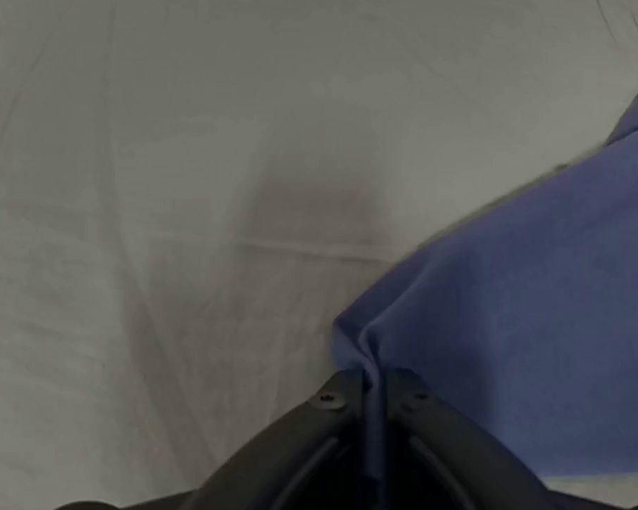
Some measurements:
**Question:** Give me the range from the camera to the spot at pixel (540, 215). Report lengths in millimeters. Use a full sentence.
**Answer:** The spot at pixel (540, 215) has a depth from the camera of 137 mm.

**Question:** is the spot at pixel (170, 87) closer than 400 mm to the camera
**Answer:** Yes.

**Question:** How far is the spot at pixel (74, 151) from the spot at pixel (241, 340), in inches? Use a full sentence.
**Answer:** The direct distance between the spot at pixel (74, 151) and the spot at pixel (241, 340) works out to 4.3 in.

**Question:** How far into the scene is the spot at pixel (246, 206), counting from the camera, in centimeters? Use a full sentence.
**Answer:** The depth of the spot at pixel (246, 206) is 14.1 cm.

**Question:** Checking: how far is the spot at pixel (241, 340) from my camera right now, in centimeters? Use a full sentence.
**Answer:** The distance from the camera to the spot at pixel (241, 340) is 12.5 cm.

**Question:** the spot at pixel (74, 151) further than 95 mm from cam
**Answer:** Yes.

